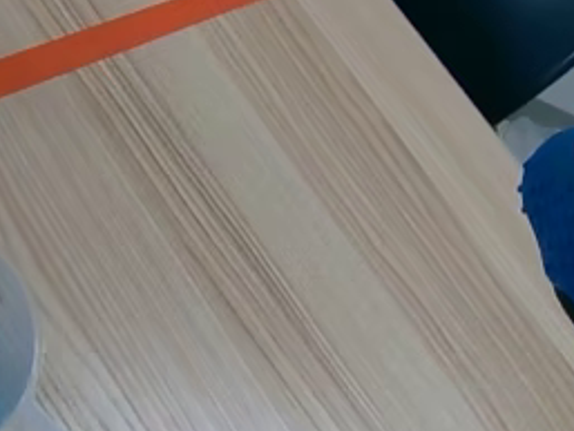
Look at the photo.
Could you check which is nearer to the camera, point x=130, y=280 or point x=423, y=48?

point x=130, y=280

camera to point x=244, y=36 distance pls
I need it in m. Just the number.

0.512

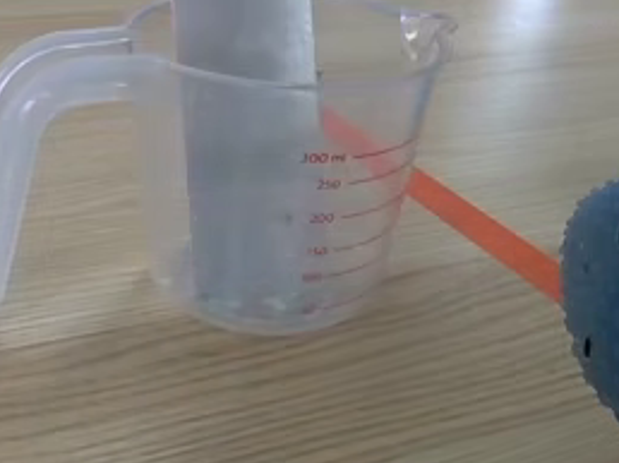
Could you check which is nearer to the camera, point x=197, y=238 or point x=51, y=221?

point x=197, y=238

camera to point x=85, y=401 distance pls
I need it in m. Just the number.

0.252

